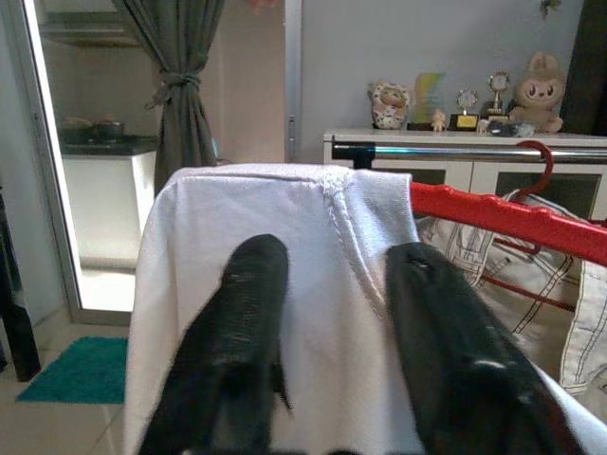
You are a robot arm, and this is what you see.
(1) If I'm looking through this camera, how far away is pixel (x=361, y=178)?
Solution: 11.0 cm
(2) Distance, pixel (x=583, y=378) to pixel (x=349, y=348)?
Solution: 45.9 cm
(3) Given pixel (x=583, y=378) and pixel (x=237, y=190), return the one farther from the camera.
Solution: pixel (x=583, y=378)
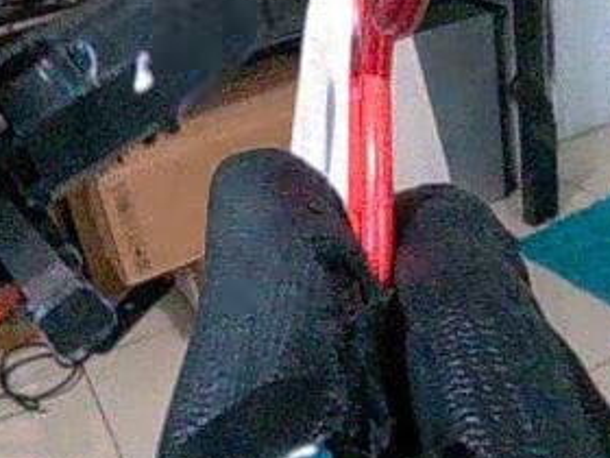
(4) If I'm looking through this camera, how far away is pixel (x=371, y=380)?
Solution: 6.6 cm
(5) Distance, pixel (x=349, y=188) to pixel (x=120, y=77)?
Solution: 10.0 cm
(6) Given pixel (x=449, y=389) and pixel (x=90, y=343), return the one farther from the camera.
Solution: pixel (x=90, y=343)
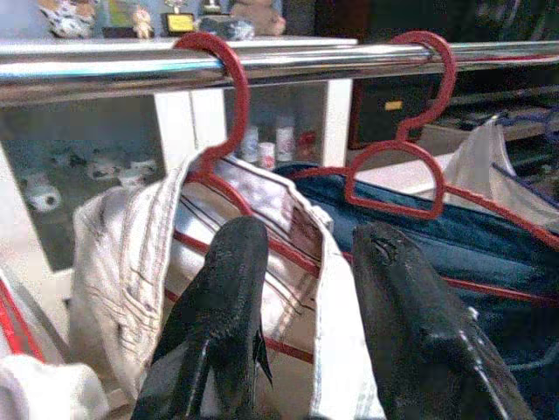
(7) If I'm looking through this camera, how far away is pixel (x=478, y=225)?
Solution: 30.0 cm
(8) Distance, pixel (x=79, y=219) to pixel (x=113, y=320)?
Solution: 9.5 cm
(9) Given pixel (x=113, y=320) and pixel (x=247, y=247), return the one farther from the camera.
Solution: pixel (x=113, y=320)
